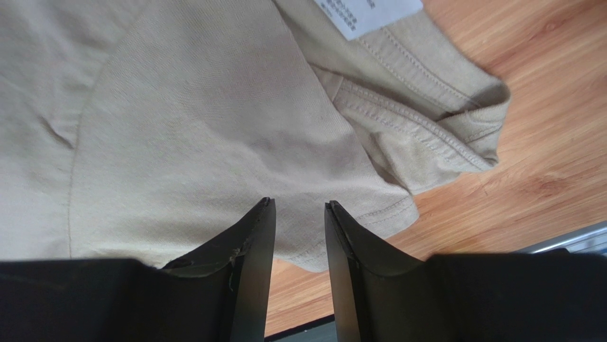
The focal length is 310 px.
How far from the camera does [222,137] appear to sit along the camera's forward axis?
0.15 metres

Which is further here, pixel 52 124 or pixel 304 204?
pixel 304 204

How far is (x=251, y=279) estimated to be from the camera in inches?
3.15

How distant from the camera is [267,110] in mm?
141

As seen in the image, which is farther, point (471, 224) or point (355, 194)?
point (471, 224)

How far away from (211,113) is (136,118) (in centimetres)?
3.3

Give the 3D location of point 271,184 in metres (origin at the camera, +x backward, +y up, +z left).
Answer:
(-0.171, -0.008, 0.015)

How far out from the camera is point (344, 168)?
0.533 ft

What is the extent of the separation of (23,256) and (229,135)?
0.17 meters

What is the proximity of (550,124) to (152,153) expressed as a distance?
0.722ft

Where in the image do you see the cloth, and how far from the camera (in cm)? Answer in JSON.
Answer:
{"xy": [200, 121], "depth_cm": 14.1}

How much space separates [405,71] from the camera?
0.453 feet

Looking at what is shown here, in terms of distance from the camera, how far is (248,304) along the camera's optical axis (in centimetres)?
7.6

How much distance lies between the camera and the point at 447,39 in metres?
0.13

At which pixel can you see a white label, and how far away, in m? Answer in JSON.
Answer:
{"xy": [371, 18], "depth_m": 0.118}

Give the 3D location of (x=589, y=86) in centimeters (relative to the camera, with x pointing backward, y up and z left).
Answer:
(-15.7, 4.3, -15.0)

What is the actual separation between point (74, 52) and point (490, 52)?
0.565 ft

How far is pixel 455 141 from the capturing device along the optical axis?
0.15 meters

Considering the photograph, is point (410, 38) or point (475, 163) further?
point (475, 163)
